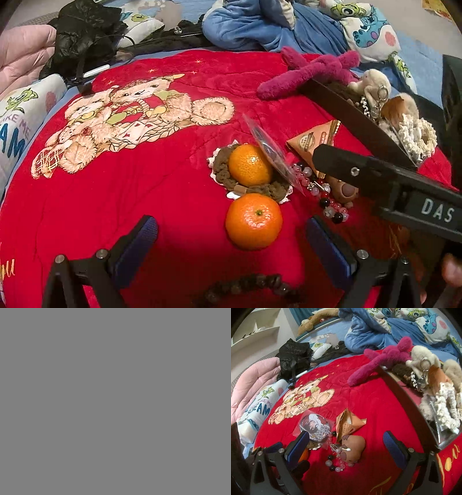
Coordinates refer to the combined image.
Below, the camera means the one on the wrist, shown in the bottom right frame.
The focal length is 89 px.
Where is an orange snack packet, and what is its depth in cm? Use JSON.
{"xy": [347, 424], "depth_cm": 13.0}
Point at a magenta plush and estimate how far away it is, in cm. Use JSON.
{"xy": [385, 358], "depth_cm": 19.6}
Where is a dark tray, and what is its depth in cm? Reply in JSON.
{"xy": [404, 394], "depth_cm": 12.4}
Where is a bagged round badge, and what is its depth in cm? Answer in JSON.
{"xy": [315, 428], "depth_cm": 14.8}
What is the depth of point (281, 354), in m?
0.706
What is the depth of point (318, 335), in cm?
89.5
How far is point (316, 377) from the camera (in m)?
0.460
